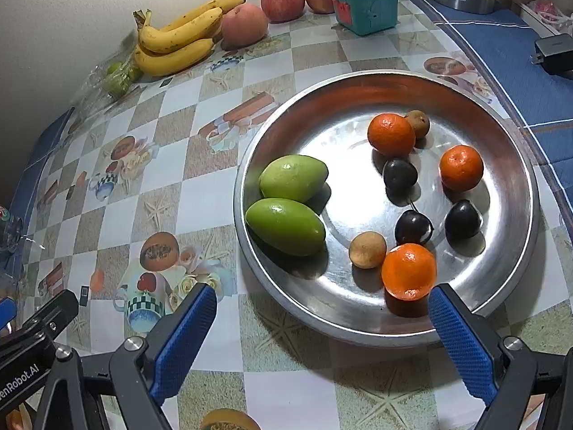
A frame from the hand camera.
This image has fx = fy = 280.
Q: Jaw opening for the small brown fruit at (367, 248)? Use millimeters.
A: Probably around 25 millimeters.
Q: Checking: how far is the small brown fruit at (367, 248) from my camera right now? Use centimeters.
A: That's 17.8 centimeters.
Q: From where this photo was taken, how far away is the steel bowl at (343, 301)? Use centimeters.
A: That's 18.2 centimeters.
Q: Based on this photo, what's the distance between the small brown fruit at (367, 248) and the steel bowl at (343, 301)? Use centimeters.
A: I'd say 4.1 centimeters.
